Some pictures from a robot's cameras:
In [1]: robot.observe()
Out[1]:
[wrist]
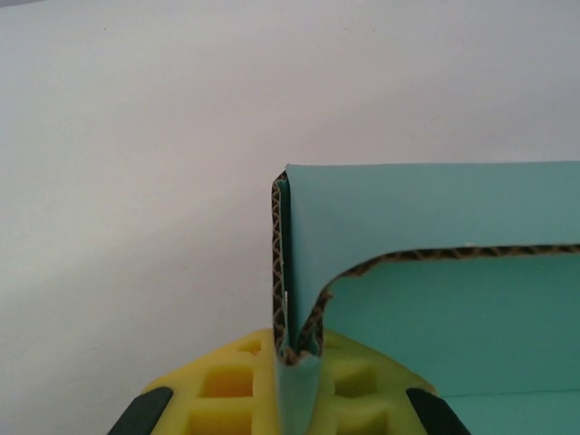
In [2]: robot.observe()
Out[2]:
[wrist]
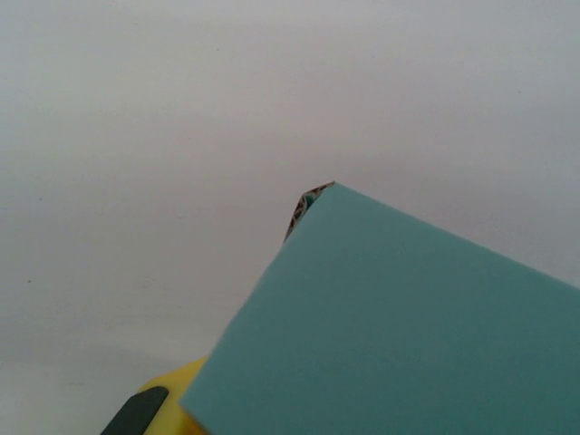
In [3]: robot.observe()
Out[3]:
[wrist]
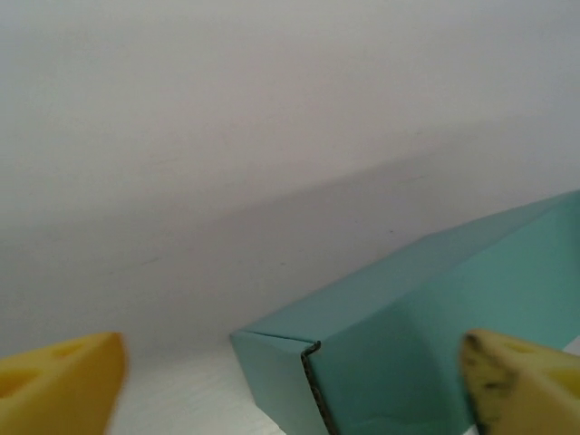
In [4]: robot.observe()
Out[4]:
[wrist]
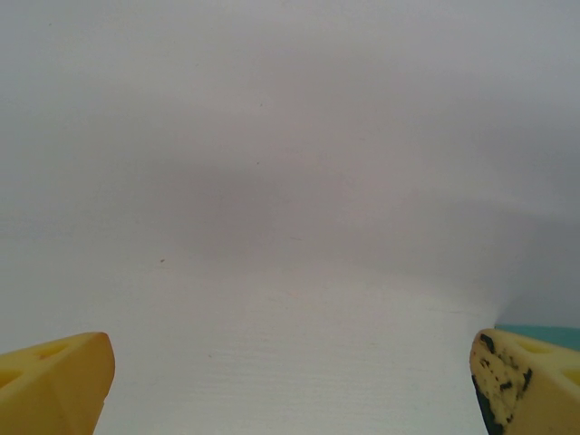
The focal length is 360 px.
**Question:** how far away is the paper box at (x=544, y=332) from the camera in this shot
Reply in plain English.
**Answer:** Estimated at 0.269 m.

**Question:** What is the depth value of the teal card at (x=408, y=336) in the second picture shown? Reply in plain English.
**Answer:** 0.059 m, roughly.

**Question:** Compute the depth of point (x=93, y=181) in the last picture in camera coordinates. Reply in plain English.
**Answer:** 0.223 m or so.

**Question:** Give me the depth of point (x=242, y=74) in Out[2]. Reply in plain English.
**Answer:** Roughly 0.230 m from the viewpoint.

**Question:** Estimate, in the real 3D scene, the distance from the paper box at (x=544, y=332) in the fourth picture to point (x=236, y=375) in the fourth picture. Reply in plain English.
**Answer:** My estimate is 0.233 m.

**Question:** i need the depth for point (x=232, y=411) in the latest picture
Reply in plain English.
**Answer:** I'd estimate 0.210 m.

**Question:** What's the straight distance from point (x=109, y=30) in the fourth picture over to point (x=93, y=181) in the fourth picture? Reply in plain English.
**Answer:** Best guess: 0.112 m.

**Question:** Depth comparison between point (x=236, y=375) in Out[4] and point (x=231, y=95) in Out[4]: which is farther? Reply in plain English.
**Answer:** It's point (x=231, y=95) in Out[4].

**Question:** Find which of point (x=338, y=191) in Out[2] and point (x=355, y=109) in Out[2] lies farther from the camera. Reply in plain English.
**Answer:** Looks like point (x=355, y=109) in Out[2].

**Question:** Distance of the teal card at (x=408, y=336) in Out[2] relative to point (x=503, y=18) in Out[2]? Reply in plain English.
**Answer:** It comes to 0.286 m.

